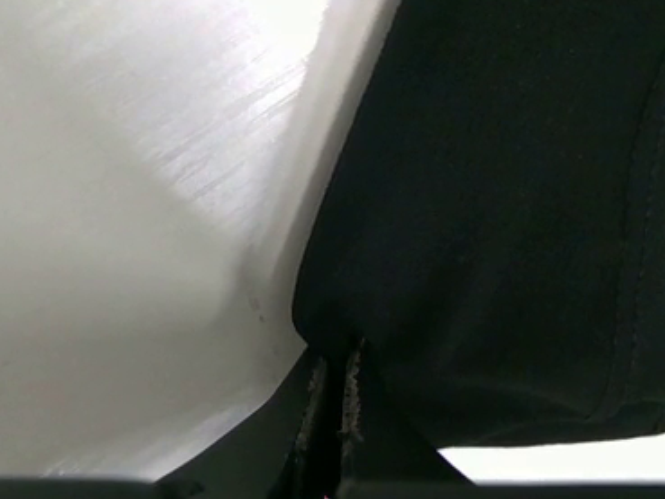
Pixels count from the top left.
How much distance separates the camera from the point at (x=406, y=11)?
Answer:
About 0.121 metres
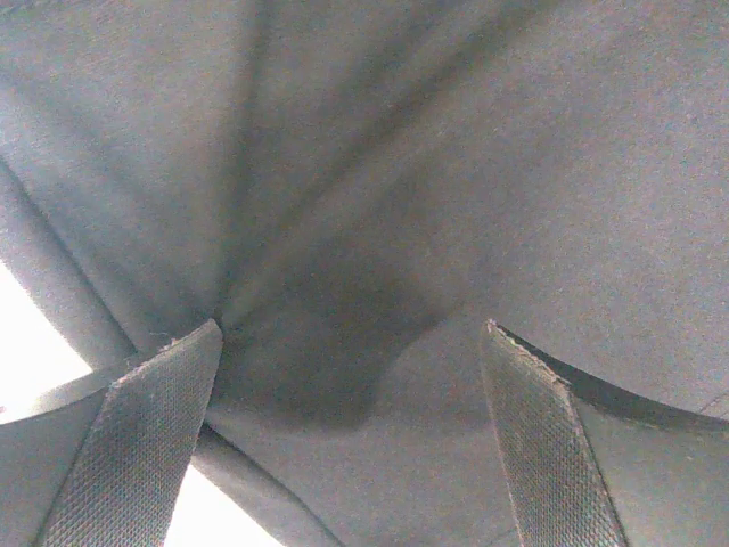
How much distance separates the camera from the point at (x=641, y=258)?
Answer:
About 0.175 metres
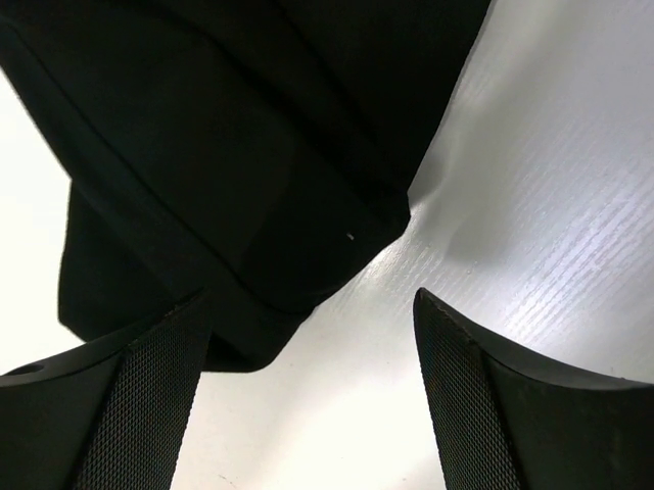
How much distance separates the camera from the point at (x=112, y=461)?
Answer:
About 0.080 metres
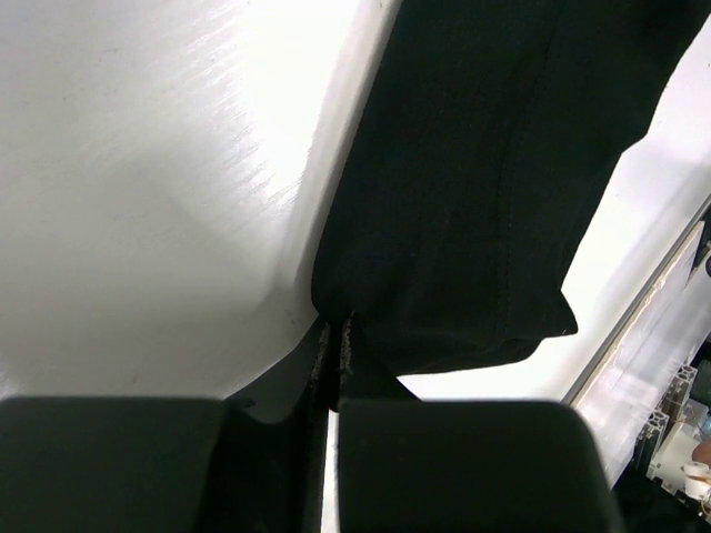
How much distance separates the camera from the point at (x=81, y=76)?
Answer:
About 0.082 metres
